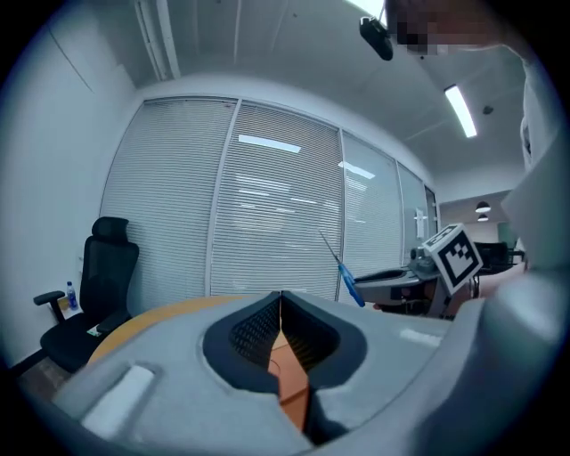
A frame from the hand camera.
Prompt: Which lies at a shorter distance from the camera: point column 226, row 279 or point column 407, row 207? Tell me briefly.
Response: Looks like point column 226, row 279.

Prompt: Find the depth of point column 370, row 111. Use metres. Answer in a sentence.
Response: It's about 1.57 metres away.

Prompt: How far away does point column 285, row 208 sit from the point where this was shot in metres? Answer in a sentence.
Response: I'd say 1.06 metres.

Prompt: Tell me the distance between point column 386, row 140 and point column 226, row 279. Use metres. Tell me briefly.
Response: Roughly 2.78 metres.

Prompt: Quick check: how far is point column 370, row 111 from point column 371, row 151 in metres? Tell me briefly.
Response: Roughly 0.93 metres in a straight line.

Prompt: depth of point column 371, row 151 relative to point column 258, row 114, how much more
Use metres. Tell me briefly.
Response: By about 0.41 metres.

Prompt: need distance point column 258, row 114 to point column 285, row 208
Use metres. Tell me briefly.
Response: ~0.95 metres

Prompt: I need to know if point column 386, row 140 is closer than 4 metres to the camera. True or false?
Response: True

